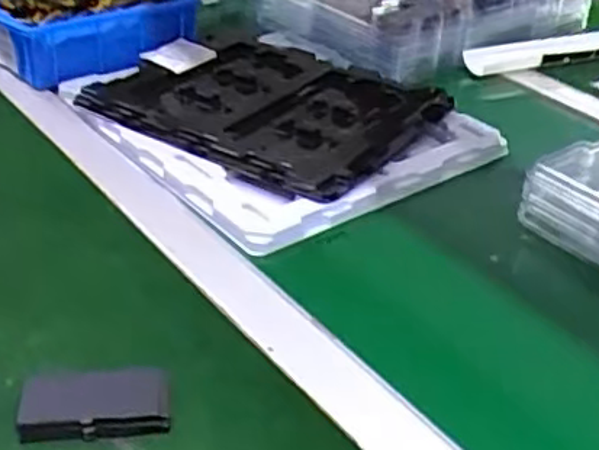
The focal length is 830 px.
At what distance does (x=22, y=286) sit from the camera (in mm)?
534

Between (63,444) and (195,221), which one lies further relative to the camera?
(195,221)

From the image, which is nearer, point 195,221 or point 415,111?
point 195,221

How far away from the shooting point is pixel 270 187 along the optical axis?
64.0 cm

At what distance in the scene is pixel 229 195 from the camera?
2.048 ft

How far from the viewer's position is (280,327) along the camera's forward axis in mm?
511

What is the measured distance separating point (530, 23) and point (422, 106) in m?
0.283

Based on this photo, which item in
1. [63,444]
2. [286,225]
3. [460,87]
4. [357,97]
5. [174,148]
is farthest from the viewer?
[460,87]

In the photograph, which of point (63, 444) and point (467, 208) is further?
point (467, 208)

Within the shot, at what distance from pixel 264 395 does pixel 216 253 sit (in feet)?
0.450

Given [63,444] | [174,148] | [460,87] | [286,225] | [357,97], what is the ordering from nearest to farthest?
[63,444] → [286,225] → [174,148] → [357,97] → [460,87]

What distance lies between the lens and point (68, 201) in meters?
0.629

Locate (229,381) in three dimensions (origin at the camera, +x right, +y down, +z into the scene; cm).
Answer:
(-4.0, 8.9, 47.9)

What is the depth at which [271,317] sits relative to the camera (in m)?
0.519

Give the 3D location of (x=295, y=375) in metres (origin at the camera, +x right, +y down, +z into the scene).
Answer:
(-0.003, 0.090, 0.497)

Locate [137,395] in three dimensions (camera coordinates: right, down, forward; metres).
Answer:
(-0.086, 0.090, 0.442)

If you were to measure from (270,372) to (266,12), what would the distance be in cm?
55.2

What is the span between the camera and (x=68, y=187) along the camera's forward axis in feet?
2.121

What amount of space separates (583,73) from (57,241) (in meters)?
0.581

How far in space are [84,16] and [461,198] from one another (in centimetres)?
36.9

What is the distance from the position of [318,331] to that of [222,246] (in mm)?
113

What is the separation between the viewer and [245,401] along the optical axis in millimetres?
468

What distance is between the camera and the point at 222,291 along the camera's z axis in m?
0.547
